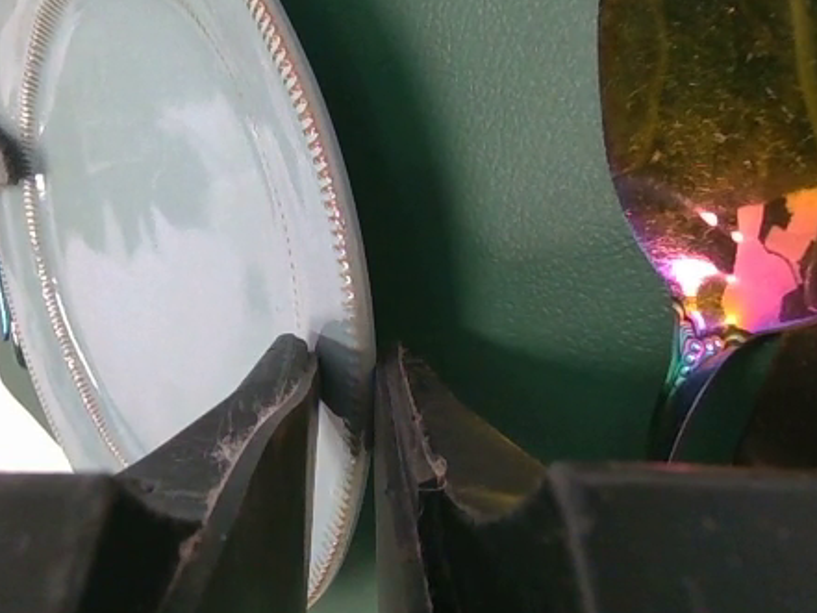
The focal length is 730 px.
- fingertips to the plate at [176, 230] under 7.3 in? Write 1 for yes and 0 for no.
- 1
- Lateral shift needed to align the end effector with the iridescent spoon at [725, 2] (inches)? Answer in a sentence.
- In the left-right direction, the iridescent spoon at [725, 2] is displaced from the claw by 1.9 in to the right.
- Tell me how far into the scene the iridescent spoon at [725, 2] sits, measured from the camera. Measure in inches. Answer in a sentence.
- The iridescent spoon at [725, 2] lies at roughly 3.5 in from the camera.
